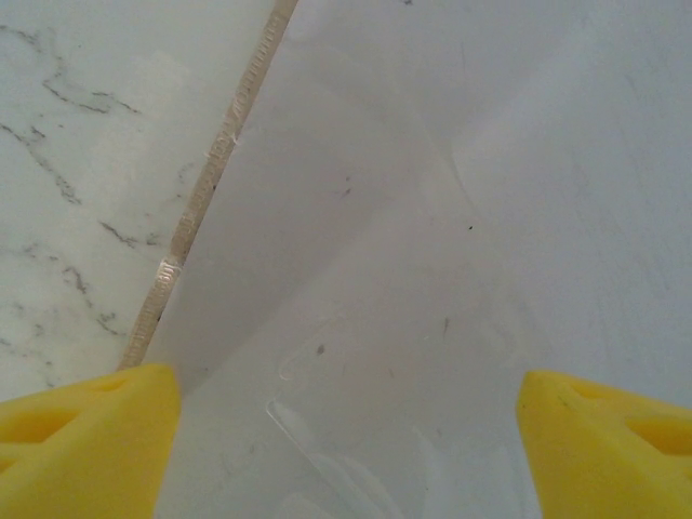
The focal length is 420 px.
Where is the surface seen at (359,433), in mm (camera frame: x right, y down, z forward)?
(4, 50, 120)

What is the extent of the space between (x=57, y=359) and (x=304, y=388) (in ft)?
0.19

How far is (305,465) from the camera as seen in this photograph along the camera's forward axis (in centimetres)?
11.4

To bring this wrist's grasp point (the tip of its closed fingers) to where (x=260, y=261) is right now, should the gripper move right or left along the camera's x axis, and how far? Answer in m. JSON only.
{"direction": "left", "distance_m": 0.023}

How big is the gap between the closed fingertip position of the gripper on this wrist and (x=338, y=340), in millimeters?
23

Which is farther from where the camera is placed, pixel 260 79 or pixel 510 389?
pixel 510 389

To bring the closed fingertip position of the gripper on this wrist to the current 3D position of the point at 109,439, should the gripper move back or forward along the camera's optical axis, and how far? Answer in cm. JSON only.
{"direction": "back", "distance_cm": 2.5}

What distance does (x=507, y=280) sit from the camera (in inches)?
5.36

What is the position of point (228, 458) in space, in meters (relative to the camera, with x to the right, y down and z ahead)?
(-0.030, 0.052, 0.108)

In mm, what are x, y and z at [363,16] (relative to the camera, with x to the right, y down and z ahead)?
(6, -69, 120)

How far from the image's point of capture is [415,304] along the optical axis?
125mm

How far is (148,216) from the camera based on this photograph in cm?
10.2

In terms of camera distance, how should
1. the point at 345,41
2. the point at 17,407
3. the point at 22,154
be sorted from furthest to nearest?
the point at 345,41 → the point at 22,154 → the point at 17,407

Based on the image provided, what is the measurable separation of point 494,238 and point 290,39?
84 millimetres

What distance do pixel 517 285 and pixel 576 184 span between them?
4.3cm

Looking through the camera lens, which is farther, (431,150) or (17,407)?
(431,150)

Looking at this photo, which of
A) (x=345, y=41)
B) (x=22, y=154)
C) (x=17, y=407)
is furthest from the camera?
(x=345, y=41)

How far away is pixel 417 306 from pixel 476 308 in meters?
0.02

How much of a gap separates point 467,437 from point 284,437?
58mm

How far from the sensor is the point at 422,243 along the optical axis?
0.414 feet

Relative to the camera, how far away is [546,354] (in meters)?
0.14

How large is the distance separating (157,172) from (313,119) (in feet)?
0.14

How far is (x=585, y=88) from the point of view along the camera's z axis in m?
0.15

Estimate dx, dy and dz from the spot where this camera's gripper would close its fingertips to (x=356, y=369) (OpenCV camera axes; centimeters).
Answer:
(0.2, 0.2, 2.4)

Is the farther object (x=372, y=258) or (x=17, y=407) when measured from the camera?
(x=372, y=258)

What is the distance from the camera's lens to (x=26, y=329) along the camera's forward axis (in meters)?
0.09

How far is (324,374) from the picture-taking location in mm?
116
